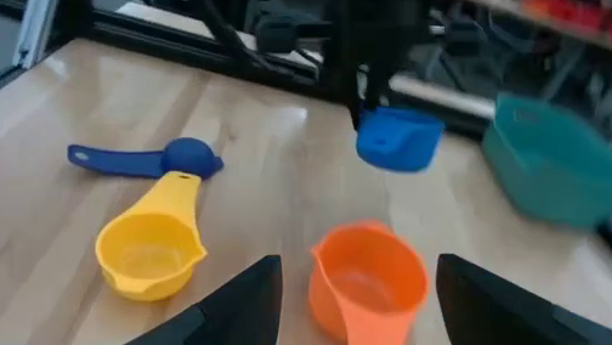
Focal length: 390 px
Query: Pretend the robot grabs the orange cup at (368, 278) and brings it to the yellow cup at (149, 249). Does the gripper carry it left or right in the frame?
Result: left
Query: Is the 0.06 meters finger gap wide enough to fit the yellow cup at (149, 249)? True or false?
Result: false
